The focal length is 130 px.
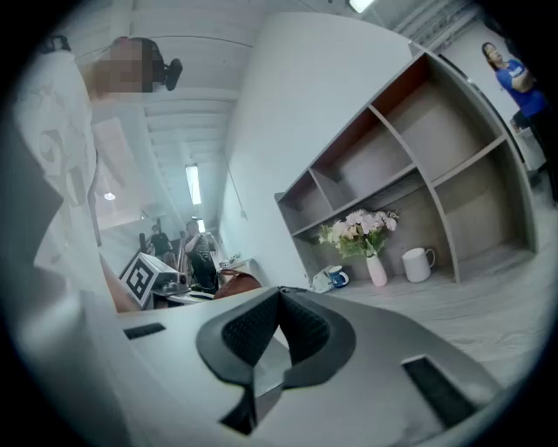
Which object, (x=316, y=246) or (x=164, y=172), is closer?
(x=316, y=246)

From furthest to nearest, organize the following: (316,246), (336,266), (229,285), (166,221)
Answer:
(166,221) → (316,246) → (336,266) → (229,285)

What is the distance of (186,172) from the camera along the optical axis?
1701 millimetres

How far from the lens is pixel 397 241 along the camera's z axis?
39.6 cm

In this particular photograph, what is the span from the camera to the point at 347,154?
488mm

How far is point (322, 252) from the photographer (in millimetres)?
730

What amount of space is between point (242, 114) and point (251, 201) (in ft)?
3.302

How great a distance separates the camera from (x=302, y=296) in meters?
0.093

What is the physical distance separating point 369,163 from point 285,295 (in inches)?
21.63

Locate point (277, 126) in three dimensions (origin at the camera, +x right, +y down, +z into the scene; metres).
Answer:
(-0.014, -0.678, 0.823)

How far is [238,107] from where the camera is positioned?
1.266 meters

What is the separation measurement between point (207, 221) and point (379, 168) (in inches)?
166.07

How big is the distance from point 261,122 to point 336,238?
3.603ft

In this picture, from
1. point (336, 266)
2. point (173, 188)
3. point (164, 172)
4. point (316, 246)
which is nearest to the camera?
point (336, 266)

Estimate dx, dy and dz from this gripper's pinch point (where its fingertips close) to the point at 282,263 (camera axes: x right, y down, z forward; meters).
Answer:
(0.037, 0.346, 1.101)

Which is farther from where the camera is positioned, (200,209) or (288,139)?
(200,209)

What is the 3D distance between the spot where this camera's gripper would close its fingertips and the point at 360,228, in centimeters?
44.1

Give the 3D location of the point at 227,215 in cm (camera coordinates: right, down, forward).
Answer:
(-104.7, -11.6, 256.2)

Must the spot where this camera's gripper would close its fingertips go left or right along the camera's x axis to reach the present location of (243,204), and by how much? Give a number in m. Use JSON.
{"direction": "left", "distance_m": 0.463}

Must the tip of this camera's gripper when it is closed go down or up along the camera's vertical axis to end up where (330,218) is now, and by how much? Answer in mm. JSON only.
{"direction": "up", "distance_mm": 62}

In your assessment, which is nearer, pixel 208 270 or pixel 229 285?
pixel 229 285

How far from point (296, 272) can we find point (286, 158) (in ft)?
2.924

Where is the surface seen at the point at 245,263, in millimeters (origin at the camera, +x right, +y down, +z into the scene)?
(-429, 529, 1578)

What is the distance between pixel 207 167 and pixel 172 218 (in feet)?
6.610

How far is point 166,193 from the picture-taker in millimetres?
2184

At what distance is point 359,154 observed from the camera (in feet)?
1.458

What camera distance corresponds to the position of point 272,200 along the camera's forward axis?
110.9 centimetres
